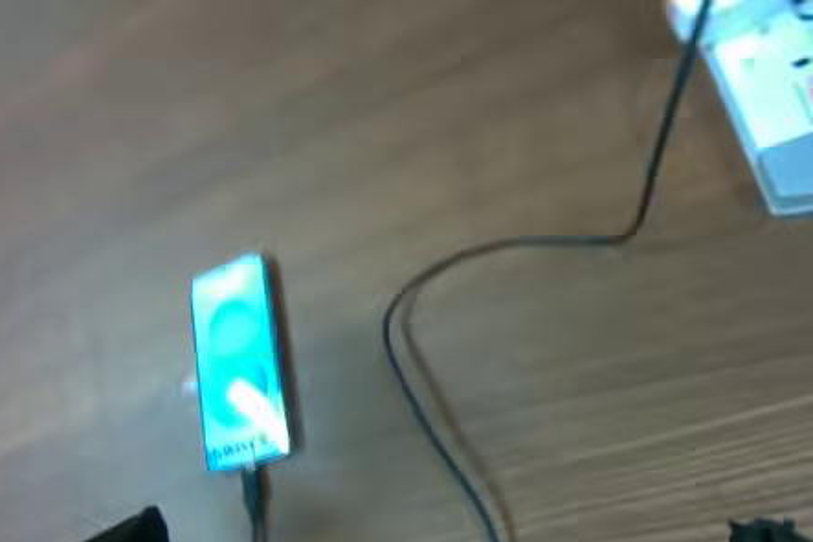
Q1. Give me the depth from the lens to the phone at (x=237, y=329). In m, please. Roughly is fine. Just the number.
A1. 0.42

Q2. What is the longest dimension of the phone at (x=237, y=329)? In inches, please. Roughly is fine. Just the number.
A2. 6

